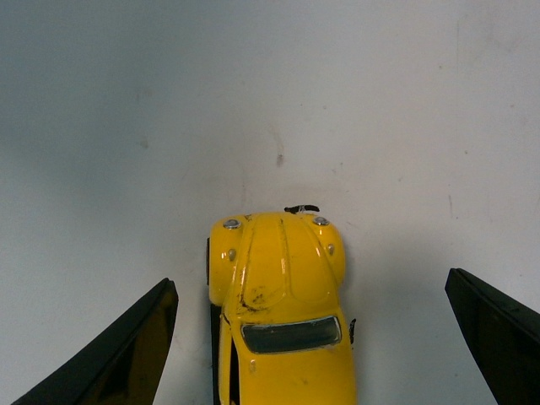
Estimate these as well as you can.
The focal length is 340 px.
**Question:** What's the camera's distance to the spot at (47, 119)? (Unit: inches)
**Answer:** Its depth is about 5.2 in.

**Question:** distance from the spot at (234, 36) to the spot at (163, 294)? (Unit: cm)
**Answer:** About 11.8 cm apart.

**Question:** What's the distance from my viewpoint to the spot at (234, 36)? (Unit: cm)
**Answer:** 15.0 cm from the camera.

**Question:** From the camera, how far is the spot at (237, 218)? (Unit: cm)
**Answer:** Around 12.0 cm.

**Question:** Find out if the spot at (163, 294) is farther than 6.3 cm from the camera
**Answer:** yes

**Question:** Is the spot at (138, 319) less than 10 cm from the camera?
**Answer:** yes

